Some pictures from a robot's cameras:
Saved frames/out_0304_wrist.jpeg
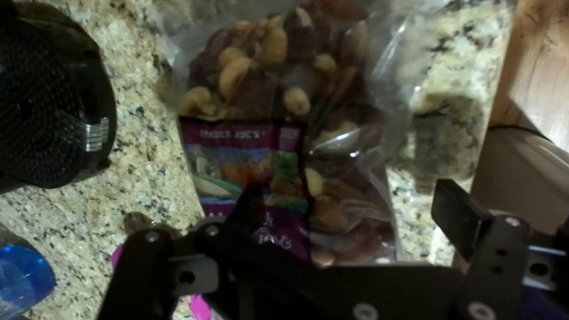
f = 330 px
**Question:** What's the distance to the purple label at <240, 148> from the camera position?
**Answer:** 0.159 m

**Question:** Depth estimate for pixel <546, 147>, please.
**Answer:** 0.728 m

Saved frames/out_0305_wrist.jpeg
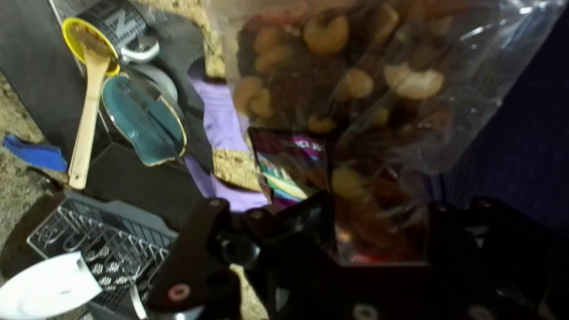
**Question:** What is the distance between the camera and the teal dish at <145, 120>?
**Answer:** 0.618 m

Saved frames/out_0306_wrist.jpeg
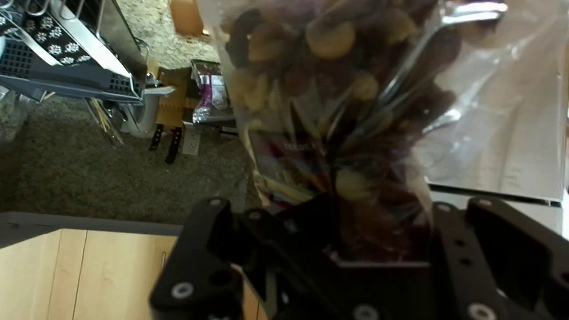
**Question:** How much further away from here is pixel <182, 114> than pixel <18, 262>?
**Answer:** 0.273 m

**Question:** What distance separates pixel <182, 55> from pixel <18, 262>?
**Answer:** 0.795 m

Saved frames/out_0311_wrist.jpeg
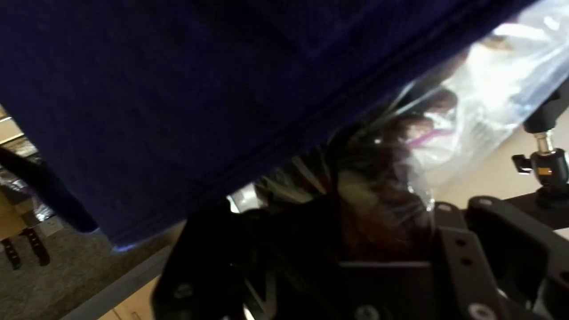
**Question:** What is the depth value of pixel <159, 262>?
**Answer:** 1.459 m

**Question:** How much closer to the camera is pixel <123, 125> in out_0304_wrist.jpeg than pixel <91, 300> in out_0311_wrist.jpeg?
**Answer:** 1.136 m

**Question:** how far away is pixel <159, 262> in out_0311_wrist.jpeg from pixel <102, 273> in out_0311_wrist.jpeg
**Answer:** 0.255 m

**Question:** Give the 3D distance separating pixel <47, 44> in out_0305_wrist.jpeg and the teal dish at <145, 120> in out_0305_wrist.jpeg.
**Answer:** 0.213 m

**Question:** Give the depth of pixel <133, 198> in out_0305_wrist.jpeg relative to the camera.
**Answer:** 0.763 m

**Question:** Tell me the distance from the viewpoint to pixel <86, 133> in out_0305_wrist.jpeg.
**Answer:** 0.535 m

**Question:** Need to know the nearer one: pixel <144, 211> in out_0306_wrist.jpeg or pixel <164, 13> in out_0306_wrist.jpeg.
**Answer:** pixel <164, 13> in out_0306_wrist.jpeg

